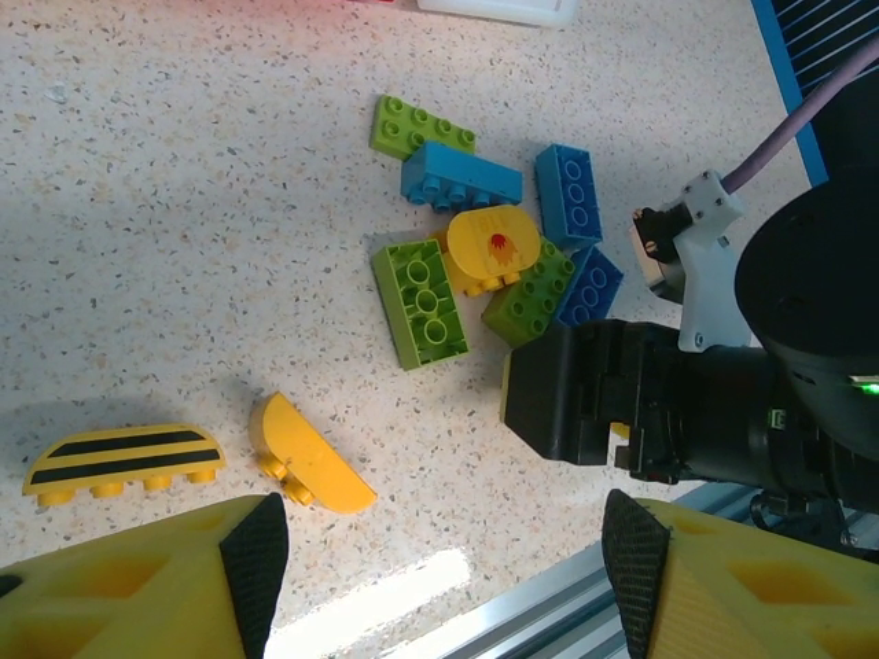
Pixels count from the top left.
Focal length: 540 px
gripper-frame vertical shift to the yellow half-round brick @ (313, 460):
down 0.08 m
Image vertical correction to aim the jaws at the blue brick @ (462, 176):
up
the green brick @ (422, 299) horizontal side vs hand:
left
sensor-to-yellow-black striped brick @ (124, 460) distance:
0.19 m
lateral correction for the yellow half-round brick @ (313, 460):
left
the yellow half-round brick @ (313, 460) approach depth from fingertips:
0.10 m
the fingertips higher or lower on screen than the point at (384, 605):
higher
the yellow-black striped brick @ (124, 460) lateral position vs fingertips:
left 0.12 m
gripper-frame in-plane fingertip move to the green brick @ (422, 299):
left 0.01 m, then down 0.04 m
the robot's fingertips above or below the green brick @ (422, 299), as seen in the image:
below
